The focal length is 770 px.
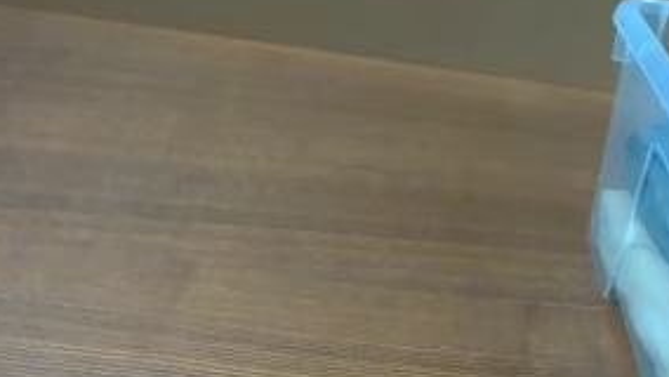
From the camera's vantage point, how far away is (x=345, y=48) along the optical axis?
0.611 m

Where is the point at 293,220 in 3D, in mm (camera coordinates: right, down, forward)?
(-21, 17, 427)

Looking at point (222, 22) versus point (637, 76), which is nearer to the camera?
point (637, 76)

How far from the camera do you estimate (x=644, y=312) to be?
1.100 feet

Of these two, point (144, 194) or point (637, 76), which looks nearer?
point (637, 76)

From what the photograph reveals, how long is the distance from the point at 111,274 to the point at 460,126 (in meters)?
0.262

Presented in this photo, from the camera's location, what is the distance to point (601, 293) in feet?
1.291

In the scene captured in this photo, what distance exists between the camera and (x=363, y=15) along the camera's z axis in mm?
594

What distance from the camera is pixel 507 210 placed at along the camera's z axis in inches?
17.75

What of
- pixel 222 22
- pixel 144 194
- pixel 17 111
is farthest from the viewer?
pixel 222 22

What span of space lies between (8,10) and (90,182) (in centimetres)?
25.4

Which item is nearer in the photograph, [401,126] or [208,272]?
[208,272]

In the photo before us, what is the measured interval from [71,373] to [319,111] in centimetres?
26.0

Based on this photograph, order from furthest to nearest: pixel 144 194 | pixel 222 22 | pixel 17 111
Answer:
pixel 222 22, pixel 17 111, pixel 144 194

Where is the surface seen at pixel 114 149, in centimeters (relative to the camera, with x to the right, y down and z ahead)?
(-12.7, -2.3, 47.1)

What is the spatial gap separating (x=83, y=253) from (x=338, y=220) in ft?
0.425

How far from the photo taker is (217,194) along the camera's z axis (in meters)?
0.440

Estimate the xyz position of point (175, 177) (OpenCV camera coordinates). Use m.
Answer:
(-0.088, -0.006, 0.450)

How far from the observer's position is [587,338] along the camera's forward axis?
0.365 m

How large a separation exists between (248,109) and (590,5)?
0.889 ft

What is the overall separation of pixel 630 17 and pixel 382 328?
0.195 m

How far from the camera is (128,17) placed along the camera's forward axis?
61.9cm

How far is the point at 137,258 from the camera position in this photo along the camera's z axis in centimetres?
39.0
